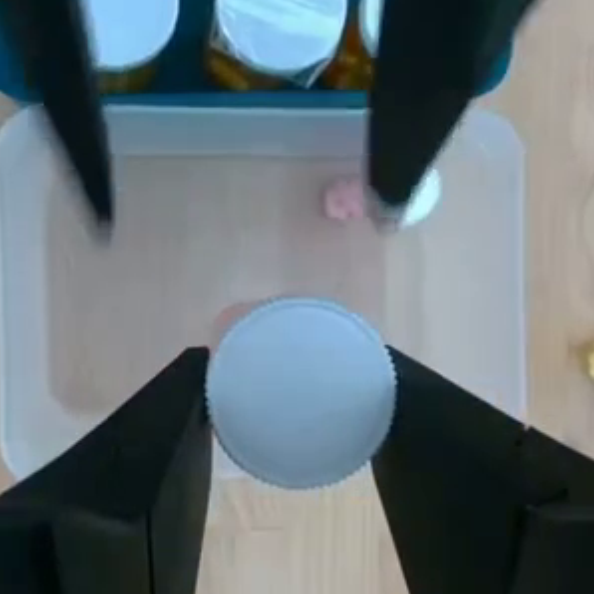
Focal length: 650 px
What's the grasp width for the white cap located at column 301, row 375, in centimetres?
2.6cm.

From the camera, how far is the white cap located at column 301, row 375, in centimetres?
8.7cm.

